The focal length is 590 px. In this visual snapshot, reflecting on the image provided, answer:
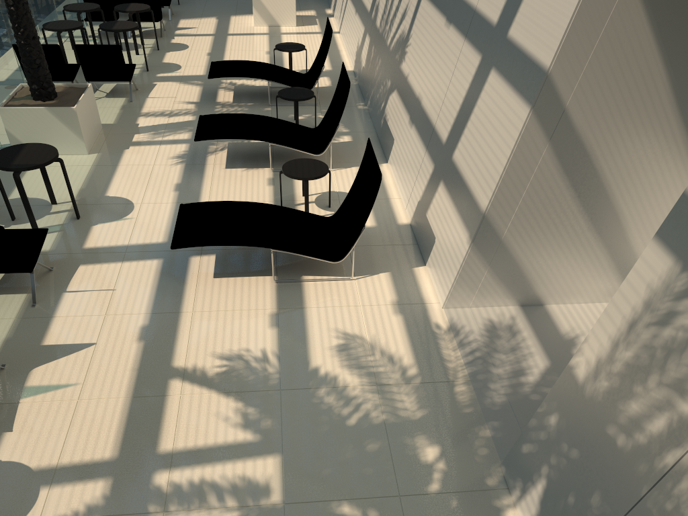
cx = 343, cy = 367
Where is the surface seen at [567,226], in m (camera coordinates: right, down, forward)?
(2.04, -1.28, 5.34)

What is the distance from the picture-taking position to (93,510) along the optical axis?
4.01m

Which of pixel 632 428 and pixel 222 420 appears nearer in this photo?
pixel 632 428

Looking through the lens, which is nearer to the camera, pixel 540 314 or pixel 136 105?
pixel 540 314

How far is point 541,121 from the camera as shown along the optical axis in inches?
183

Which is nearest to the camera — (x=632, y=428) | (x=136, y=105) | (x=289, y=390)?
(x=632, y=428)

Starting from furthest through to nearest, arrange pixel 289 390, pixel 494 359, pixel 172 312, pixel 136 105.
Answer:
1. pixel 136 105
2. pixel 172 312
3. pixel 494 359
4. pixel 289 390

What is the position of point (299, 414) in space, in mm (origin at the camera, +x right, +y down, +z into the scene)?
(-361, 386, 4729)

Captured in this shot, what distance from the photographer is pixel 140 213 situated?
708cm

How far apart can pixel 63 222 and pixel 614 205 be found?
19.5 feet

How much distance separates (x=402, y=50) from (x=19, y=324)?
6277mm

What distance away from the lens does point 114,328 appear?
5.46 meters

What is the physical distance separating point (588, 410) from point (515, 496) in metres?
0.95

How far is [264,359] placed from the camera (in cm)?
521

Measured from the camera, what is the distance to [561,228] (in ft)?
17.5

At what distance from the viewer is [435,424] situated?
4.69 metres

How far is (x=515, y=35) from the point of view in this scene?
16.3ft

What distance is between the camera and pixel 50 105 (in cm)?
794

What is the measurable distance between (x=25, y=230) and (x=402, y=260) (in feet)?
13.0

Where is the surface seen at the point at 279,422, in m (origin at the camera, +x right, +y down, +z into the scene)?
(-0.51, 0.44, 4.66)

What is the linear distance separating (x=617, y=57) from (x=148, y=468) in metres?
4.63

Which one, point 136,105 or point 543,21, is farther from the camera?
point 136,105

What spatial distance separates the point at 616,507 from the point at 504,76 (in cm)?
381
